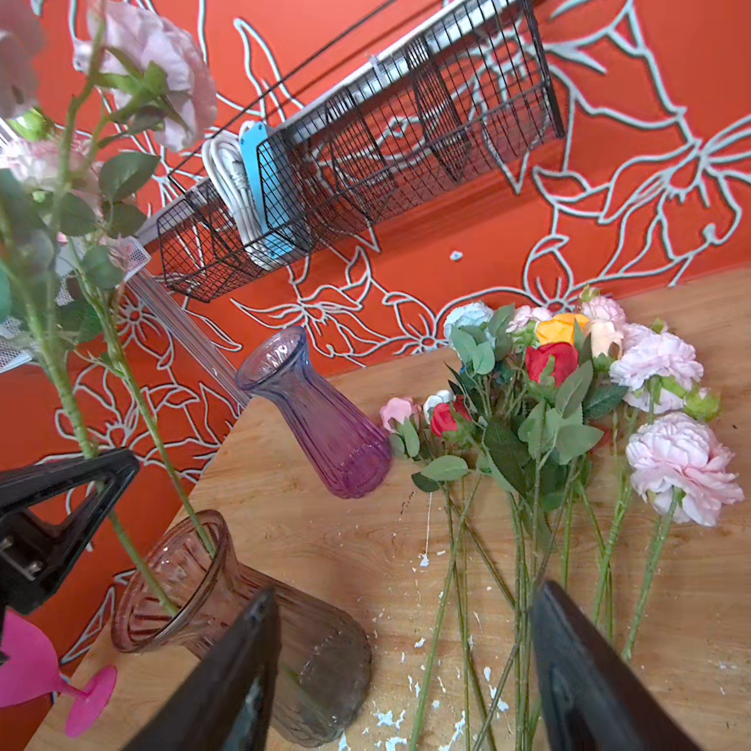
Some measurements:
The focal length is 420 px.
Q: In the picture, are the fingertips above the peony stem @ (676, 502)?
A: No.
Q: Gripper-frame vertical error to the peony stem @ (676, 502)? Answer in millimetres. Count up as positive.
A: -143
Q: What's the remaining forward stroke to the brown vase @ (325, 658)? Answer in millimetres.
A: 165
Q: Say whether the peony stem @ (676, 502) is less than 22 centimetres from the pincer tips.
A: No.
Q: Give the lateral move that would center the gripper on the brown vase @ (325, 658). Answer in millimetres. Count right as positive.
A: -73
